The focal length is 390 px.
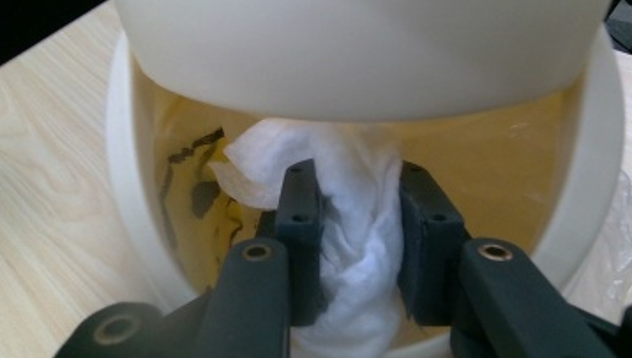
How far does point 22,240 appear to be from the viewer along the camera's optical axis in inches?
10.77

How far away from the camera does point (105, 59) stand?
1.230 ft

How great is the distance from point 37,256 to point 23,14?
40.0cm

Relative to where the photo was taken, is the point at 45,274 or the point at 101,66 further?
the point at 101,66

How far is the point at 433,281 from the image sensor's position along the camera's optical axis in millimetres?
75

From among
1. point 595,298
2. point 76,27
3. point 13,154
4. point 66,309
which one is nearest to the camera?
point 595,298

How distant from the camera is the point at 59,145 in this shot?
319mm

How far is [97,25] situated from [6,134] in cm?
15.2

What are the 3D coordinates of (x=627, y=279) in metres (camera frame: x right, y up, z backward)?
(0.171, -0.055, -0.210)

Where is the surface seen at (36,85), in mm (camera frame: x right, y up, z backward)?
(-269, 90, -366)

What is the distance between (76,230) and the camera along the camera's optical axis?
27.2 cm

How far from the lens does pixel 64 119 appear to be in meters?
0.34

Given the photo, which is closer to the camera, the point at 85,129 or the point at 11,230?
the point at 11,230

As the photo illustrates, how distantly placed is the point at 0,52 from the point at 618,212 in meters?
0.68

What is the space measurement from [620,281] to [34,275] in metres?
0.36

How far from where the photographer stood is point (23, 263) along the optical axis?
264mm

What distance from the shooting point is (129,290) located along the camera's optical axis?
24.3 centimetres

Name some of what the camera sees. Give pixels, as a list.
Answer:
- white tissue wad [355, 200]
